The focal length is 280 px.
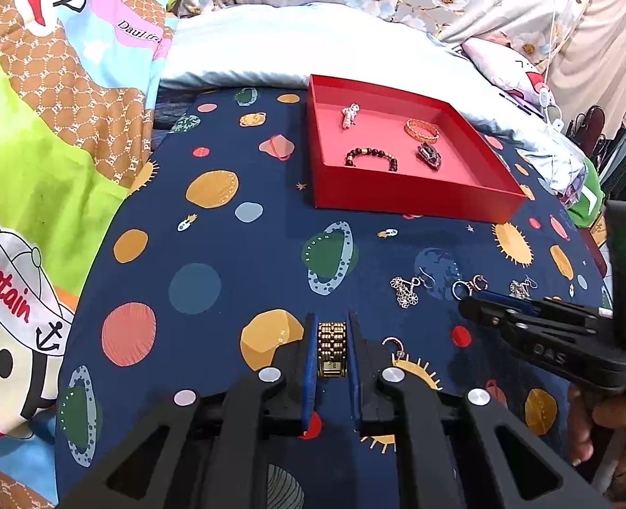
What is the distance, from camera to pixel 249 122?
331 millimetres

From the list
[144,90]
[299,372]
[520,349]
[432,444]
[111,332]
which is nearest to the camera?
[432,444]

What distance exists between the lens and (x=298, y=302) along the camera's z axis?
197 millimetres

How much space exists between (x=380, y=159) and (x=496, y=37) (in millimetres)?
1218

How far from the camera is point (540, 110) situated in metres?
0.786

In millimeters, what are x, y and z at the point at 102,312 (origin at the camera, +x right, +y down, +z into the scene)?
(-160, 44, 164)

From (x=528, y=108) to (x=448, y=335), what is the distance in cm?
110.8

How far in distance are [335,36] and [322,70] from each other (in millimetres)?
368

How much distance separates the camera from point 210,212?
0.764 feet

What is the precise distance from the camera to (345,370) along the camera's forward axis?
113 mm

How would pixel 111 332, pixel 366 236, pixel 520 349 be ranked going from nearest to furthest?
pixel 520 349 < pixel 111 332 < pixel 366 236

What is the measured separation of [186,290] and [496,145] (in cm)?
57.2

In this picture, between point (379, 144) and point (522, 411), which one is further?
point (379, 144)

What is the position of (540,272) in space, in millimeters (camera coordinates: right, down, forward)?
(269, 23, 250)

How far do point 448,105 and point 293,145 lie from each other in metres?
0.287

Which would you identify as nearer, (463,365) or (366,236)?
(463,365)

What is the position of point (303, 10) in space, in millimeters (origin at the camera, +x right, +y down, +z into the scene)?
(-59, -949, 777)

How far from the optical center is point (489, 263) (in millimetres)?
245

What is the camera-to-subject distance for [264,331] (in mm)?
180

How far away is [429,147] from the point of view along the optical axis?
0.332 meters

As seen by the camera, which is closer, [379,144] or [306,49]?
[379,144]

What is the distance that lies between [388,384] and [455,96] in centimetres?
61.2

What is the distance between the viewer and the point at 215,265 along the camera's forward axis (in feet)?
0.668
